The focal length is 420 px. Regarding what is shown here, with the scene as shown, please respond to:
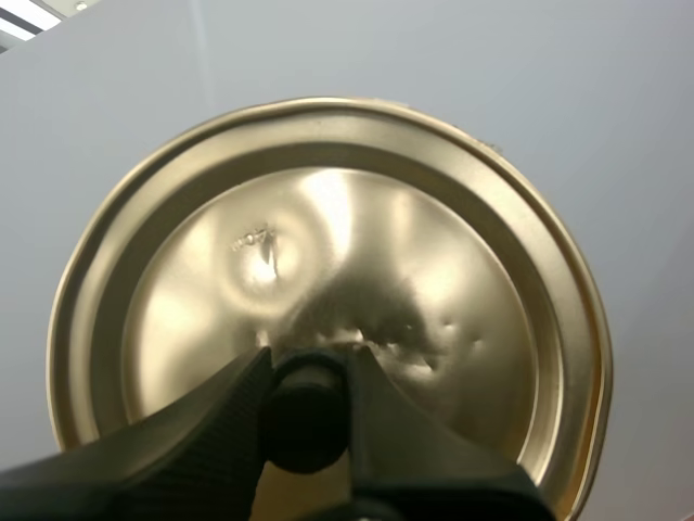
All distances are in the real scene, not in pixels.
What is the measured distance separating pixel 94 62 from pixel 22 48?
8.3 centimetres

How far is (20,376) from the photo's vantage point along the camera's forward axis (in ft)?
1.613

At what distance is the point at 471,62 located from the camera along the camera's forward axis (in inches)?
16.48

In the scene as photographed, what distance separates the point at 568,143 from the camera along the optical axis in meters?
0.415

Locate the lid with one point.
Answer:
(325, 250)

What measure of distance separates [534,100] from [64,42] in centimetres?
49.4

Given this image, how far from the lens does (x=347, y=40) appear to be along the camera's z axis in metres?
0.428

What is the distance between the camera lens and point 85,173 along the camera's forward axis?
455 mm

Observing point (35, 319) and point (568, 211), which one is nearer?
point (568, 211)

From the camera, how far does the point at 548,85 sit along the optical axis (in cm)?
41.3

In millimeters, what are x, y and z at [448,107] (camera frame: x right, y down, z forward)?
(94, -152, 424)

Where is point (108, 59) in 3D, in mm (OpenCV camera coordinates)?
(-261, -213, 443)

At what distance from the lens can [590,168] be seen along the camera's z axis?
411mm

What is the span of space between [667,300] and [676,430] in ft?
0.573

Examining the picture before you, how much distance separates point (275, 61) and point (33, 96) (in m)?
0.269

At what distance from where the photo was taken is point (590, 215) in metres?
0.416

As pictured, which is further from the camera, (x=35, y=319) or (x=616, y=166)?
(x=35, y=319)
